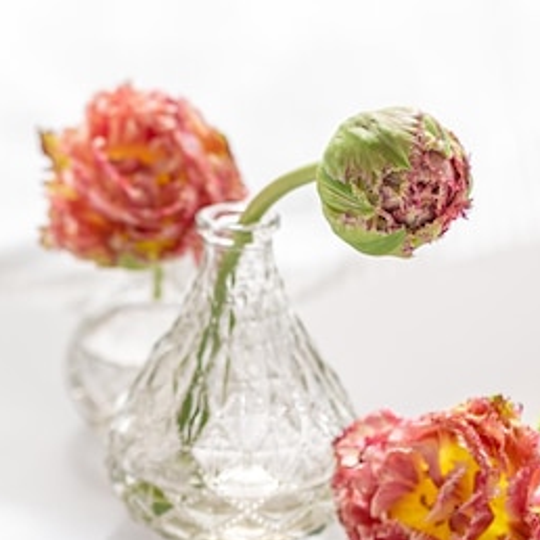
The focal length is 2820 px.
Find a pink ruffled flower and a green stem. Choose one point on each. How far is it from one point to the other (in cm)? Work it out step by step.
Pink ruffled flower: pixel (135, 178), depth ≈ 102.7 cm
Green stem: pixel (220, 298), depth ≈ 95.9 cm
Gap across the image ≈ 5.2 cm
Depth gap = 102.7 - 95.9 = 6.8 cm
Total distance = sqrt(gap across the image^2 + depth gap^2) = sqrt(5.2^2 + 6.8^2) = 8.6 cm
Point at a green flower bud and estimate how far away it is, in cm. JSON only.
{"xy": [392, 181], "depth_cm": 86.2}
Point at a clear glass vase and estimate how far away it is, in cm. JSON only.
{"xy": [229, 407], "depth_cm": 96.1}
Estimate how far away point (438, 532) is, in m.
0.911
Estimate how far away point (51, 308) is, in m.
1.206
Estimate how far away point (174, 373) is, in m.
0.971
